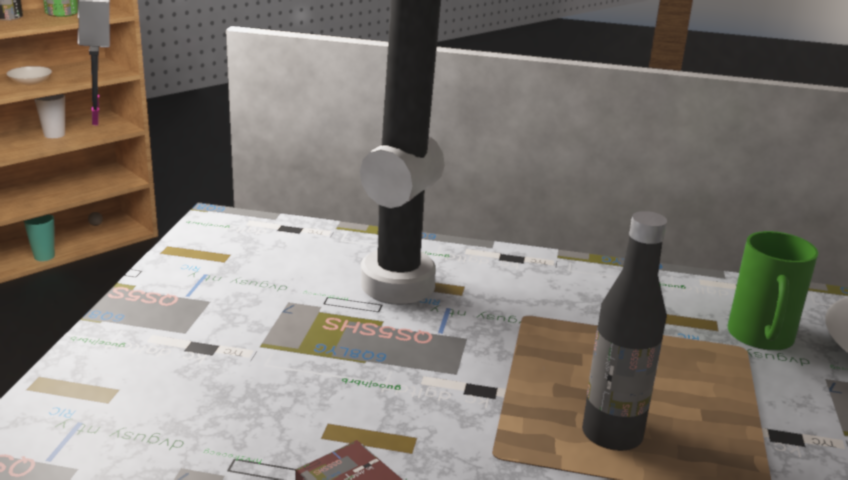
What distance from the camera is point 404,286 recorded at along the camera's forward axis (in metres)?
1.110

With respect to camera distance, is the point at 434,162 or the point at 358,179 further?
the point at 358,179

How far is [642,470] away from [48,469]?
0.538 meters

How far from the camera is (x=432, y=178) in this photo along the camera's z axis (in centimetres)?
109.0

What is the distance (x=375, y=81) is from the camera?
1.396 metres

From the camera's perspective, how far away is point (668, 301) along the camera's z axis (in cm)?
116.4

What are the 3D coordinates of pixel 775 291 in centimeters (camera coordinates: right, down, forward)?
(38.9, 5.7, 104.2)

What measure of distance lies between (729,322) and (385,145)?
0.453 m

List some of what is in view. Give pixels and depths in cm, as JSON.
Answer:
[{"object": "mug", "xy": [771, 290], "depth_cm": 104.3}]

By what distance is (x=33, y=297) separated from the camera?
2313 mm

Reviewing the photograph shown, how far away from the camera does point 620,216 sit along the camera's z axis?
4.644 ft

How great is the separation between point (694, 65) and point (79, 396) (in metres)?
4.052

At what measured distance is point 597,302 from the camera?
1.153 m

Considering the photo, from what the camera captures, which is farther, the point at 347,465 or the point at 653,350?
the point at 653,350

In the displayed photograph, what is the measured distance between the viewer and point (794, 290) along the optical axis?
104.0cm

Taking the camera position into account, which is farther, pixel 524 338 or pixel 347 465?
pixel 524 338

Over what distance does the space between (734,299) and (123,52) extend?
1.865 metres

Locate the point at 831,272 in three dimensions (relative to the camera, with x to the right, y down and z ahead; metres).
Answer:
(0.602, 0.048, 1.391)
